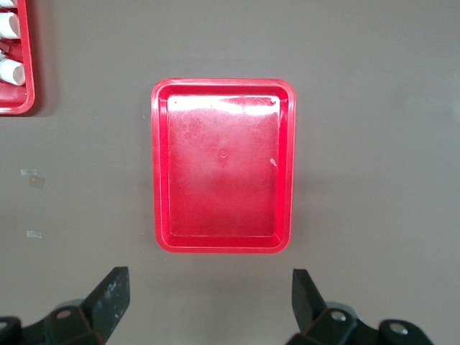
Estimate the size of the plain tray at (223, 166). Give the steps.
Actual size ≈ 33.1 cm
Edges: (223, 79), (223, 253)
Apparent size = 253 - 79 = 174 px
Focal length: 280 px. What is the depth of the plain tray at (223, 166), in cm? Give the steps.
Distance from the camera = focal length × actual size / apparent size = 280 × 33.1 / 174 = 53.3 cm
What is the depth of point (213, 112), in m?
0.537
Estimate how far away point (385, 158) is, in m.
0.550
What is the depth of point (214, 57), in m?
0.524
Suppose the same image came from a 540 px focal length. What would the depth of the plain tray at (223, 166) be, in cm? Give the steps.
Distance from the camera = focal length × actual size / apparent size = 540 × 33.1 / 174 = 102.7 cm
